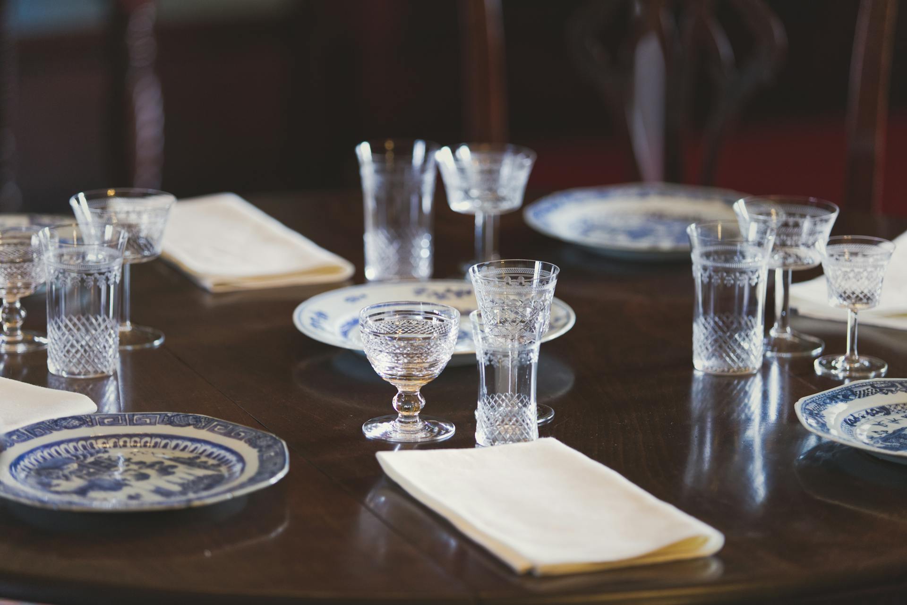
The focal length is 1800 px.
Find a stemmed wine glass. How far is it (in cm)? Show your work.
Location: (138, 244)
Edge pixels: (122, 188), (143, 347)
Apparent size = √((143 − 122)² + (347 − 188)²) = 160 px
Real size ≈ 14.3 cm
Depth = focal length × real size / apparent size = 1800 × 14.3 / 160 = 160.9 cm
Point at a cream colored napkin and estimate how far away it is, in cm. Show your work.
Location: (549, 508)
Edge pixels: (383, 467), (717, 549)
Apparent size = √((717 − 383)² + (549 − 467)²) = 344 px
Real size ≈ 23.3 cm
Depth = focal length × real size / apparent size = 1800 × 23.3 / 344 = 121.9 cm
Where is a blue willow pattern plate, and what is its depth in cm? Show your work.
Location: (350, 301)
Edge pixels: (293, 312), (573, 312)
Apparent size = 573 − 293 = 280 px
Real size ≈ 25.3 cm
Depth = focal length × real size / apparent size = 1800 × 25.3 / 280 = 162.6 cm
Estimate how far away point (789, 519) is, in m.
1.221
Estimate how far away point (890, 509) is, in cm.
123.9
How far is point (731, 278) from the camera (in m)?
1.487
